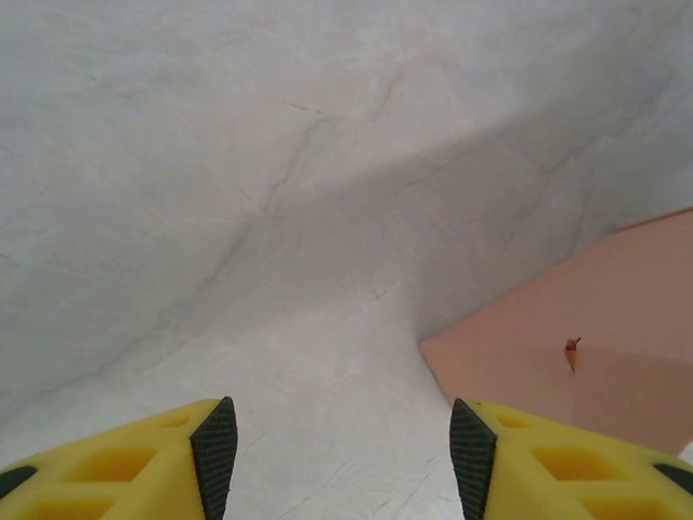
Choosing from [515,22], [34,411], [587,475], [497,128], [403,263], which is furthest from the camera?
[515,22]

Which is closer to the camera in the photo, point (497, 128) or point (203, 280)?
point (203, 280)

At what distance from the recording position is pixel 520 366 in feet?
0.480

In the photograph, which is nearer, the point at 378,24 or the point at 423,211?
the point at 423,211

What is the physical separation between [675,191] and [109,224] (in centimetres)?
34.6

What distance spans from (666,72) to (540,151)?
137 mm

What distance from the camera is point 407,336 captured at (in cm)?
22.1

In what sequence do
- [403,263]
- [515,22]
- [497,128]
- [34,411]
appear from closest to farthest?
[34,411] → [403,263] → [497,128] → [515,22]

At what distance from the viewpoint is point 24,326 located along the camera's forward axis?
0.187 metres

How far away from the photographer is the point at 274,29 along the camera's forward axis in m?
0.250

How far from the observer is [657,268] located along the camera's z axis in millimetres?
157

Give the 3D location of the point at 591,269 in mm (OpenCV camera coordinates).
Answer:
(120, 4, 201)

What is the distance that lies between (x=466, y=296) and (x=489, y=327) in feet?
0.146

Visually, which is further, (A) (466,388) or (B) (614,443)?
(A) (466,388)

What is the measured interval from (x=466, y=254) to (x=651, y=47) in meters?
0.233

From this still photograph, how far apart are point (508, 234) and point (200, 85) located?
193 mm

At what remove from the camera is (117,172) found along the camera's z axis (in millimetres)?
212

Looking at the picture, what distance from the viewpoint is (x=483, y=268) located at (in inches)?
9.40

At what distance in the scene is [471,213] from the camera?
9.69 inches

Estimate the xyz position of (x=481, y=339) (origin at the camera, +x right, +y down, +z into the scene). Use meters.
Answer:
(0.059, 0.033, 0.178)

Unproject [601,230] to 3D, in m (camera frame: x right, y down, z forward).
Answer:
(0.162, -0.019, 0.262)

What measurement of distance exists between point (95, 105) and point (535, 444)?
24.4 cm

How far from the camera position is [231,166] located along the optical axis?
224mm
